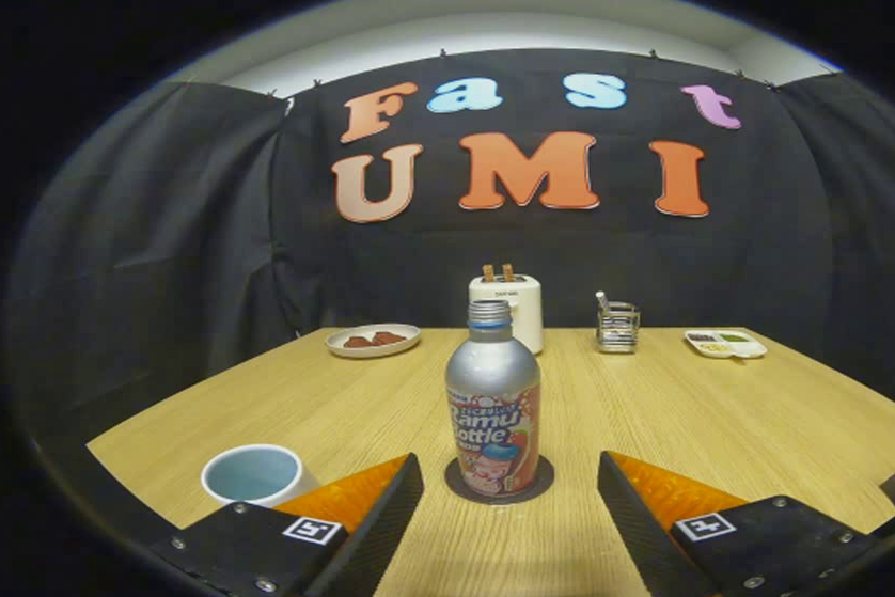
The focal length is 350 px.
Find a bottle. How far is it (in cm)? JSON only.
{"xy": [492, 410], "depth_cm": 23.7}
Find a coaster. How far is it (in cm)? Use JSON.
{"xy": [458, 485], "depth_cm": 28.0}
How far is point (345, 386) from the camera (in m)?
0.52
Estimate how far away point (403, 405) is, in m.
0.46
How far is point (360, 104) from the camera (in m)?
0.85
